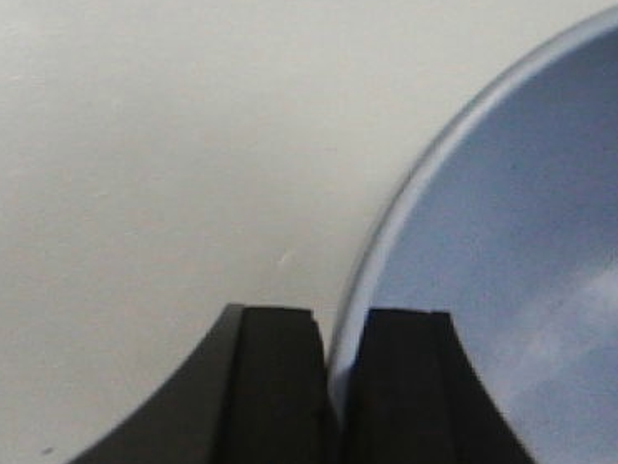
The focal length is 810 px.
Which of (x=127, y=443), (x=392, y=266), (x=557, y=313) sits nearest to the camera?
(x=127, y=443)

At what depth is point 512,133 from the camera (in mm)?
142

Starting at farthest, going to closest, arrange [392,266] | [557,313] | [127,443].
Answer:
[557,313] > [392,266] > [127,443]

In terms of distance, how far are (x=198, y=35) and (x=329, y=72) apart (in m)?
0.056

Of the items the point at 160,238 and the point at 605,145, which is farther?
the point at 160,238

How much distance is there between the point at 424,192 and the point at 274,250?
0.633ft

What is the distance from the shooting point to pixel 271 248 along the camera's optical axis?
329 millimetres

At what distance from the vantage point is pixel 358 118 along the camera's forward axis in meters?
0.335

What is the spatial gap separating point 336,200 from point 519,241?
0.176m

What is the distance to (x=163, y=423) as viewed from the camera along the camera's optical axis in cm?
8.6

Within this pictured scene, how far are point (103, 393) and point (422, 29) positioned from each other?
195 mm

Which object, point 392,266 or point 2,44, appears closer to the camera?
point 392,266

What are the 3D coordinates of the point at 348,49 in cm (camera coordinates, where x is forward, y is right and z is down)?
(33.7, 1.6, -7.7)

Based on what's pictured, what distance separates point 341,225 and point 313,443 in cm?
24.5

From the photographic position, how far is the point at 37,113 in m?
0.326

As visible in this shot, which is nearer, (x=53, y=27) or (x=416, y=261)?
(x=416, y=261)

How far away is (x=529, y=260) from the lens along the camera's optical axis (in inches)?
6.36

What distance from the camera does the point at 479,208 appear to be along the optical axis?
0.151 m

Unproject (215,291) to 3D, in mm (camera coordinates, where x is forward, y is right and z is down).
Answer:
(326, -37, 24)

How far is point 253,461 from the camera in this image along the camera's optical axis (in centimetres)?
8.5

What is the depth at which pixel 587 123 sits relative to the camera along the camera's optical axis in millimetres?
146

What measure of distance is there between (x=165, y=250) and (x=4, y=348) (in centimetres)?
7.0

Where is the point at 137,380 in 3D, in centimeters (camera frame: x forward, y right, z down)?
(32.1, -6.6, 5.7)
